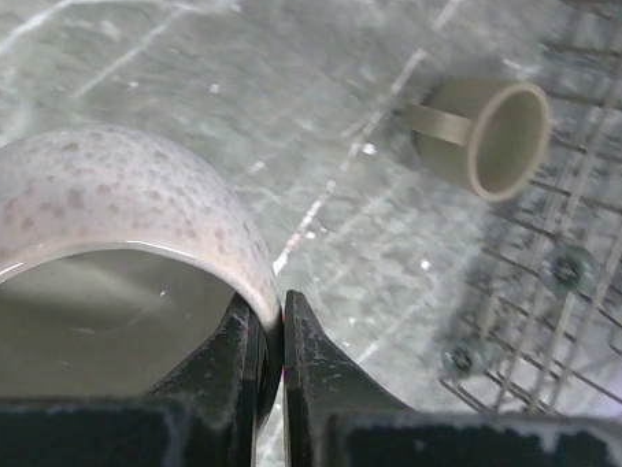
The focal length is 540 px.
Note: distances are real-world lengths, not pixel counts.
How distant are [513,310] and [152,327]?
387 mm

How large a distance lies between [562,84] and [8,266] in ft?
1.322

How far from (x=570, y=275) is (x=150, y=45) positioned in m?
0.271

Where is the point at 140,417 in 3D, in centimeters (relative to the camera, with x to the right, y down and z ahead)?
(-1.1, 1.2, 3.5)

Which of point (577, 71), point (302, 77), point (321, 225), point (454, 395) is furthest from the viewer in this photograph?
point (454, 395)

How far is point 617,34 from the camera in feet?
1.354

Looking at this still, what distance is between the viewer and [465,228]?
1.305 feet

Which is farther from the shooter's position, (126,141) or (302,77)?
(302,77)

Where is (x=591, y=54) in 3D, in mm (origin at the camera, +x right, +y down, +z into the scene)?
(195, -125, 383)

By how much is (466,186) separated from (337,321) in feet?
0.391

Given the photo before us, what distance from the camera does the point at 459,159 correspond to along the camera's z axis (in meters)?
0.293

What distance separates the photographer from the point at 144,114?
0.229 m

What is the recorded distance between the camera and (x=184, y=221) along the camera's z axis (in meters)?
0.115

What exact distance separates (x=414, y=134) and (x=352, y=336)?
141mm

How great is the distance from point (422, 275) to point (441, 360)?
0.322 ft

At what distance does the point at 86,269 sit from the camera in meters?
0.164

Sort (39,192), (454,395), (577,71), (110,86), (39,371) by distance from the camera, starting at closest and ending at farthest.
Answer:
1. (39,192)
2. (39,371)
3. (110,86)
4. (577,71)
5. (454,395)

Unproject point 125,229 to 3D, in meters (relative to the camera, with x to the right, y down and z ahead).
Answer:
(-0.037, -0.001, 0.106)

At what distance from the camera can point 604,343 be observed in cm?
63.8

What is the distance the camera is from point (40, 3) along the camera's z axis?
19.1 cm

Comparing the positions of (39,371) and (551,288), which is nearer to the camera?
(39,371)

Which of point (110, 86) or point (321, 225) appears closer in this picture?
point (110, 86)

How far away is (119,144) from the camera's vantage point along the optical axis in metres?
0.124
